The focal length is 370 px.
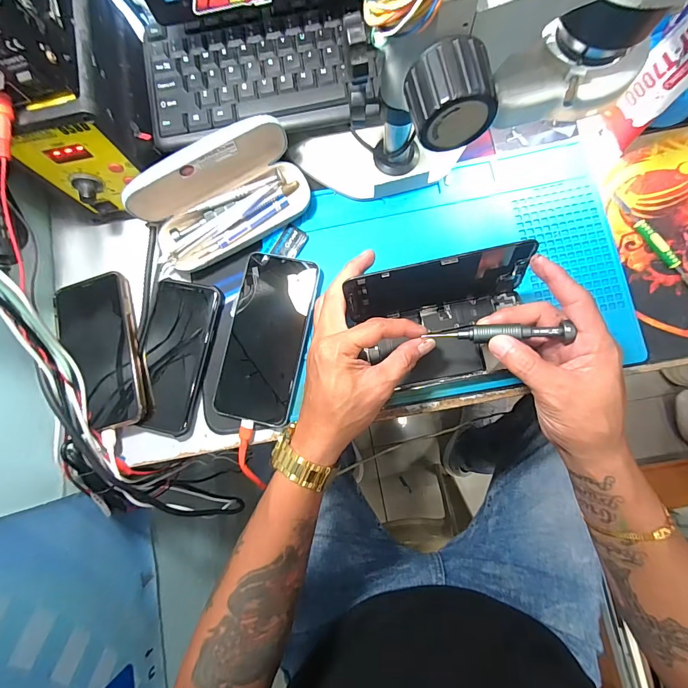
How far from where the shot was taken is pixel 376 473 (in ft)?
3.411

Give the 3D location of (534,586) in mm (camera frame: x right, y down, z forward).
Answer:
(233, 296, 453)

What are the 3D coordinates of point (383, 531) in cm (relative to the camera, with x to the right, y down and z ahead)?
(5.8, 27.6, 54.7)

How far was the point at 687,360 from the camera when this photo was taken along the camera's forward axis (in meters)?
0.346

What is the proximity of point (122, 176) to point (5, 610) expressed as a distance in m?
0.373

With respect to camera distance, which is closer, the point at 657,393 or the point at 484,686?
the point at 484,686

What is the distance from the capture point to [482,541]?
506mm

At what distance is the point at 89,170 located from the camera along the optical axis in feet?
1.099

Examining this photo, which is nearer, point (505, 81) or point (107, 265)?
point (505, 81)

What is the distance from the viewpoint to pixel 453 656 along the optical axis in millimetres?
374

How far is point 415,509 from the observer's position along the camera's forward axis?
3.301ft

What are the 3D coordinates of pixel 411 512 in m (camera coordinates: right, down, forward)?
(0.182, 0.455, 1.005)

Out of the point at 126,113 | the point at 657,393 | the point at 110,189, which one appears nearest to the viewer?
the point at 126,113

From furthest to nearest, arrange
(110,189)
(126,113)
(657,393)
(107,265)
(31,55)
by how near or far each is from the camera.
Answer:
(657,393)
(107,265)
(110,189)
(126,113)
(31,55)

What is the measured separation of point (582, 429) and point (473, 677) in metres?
0.283

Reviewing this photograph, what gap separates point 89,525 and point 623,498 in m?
0.485

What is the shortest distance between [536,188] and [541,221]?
36 millimetres

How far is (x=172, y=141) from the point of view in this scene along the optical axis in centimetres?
36.2

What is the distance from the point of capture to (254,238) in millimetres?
387

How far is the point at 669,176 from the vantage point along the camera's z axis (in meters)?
0.366

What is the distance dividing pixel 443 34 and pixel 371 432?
36.95 inches

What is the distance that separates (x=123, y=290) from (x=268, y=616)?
0.335 metres

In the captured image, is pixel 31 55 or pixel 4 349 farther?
pixel 4 349
